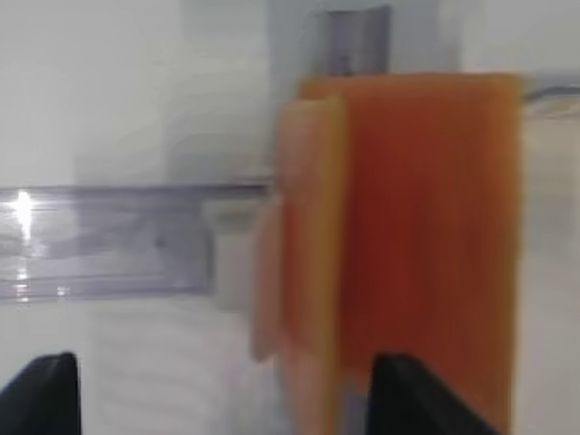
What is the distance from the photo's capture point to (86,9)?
23.7 cm

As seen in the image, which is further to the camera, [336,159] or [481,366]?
[481,366]

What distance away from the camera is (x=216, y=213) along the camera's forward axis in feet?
0.830

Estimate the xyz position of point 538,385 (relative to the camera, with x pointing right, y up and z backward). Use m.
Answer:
(0.080, -0.054, -0.279)

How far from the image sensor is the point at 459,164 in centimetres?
18.3

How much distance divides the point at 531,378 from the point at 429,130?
122 mm

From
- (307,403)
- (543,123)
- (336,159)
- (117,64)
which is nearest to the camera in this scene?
(336,159)

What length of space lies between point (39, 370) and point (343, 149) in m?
0.078

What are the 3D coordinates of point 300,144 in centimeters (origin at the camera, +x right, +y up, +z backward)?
(0.2, 1.7, -19.1)

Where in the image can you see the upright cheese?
(422, 252)

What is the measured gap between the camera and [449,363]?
192 millimetres

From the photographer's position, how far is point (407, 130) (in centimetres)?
19.7

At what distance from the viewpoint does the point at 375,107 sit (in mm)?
208

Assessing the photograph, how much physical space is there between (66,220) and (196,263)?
0.042m

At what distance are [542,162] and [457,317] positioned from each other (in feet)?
0.317

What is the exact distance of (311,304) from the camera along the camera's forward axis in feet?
0.577

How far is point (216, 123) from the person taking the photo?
0.248 m
